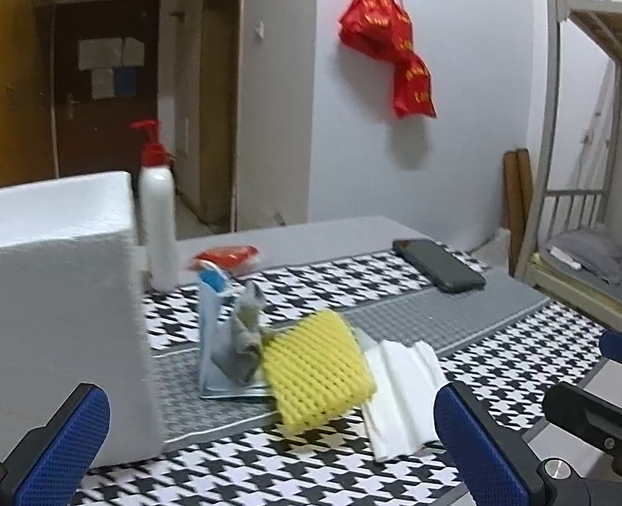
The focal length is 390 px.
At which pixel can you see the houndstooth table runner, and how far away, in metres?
(203, 491), 0.208 metres

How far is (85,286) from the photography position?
0.166 m

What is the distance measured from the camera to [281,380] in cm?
27.8

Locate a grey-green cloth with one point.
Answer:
(244, 337)

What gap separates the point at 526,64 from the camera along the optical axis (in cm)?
202.0

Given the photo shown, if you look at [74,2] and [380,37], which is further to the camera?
[74,2]

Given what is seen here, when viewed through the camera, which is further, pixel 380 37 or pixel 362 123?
pixel 362 123

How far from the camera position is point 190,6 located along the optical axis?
8.954 feet

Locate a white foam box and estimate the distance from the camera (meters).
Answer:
(11, 318), 0.152 meters

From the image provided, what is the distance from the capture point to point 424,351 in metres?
0.348

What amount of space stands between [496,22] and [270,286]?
7.192ft

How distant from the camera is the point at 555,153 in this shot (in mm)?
2061

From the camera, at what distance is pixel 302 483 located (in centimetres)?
22.4

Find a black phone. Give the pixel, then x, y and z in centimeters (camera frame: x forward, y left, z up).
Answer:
(439, 264), at (54.9, -18.6, -1.6)

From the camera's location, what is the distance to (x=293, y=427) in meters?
0.243

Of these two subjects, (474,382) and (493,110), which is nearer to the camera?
(474,382)

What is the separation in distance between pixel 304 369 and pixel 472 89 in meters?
2.031

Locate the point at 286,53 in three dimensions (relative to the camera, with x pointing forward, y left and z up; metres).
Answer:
(1.563, 0.089, 0.874)

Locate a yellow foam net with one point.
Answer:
[319, 370]

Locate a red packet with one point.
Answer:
(226, 256)

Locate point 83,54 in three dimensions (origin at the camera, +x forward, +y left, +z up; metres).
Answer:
(2.926, 2.094, 1.929)

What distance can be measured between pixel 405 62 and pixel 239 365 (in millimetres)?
1568

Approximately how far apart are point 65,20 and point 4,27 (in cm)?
209.5
